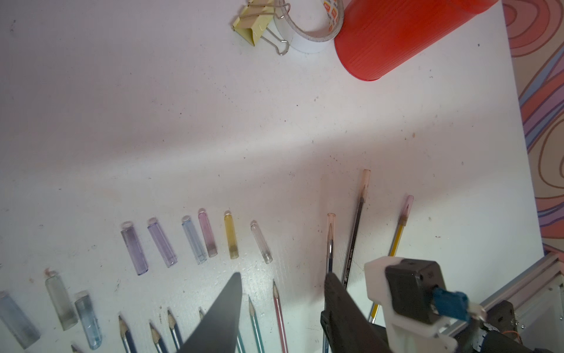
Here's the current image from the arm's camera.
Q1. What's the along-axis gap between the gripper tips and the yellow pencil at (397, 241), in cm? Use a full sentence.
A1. The remaining forward travel before the fingers are even with the yellow pencil at (397, 241) is 16.9cm.

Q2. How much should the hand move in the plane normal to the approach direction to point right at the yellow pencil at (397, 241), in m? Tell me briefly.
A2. It's 0.180m to the right and 0.142m down.

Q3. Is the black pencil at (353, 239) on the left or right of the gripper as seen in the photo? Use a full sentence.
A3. With respect to the fingers, the black pencil at (353, 239) is located on the right.

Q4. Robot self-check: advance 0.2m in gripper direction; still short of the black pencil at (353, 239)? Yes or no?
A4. no

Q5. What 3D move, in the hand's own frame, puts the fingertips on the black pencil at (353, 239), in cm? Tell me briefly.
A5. Move the gripper 10.1cm to the right, 11.8cm down and 15.0cm forward.

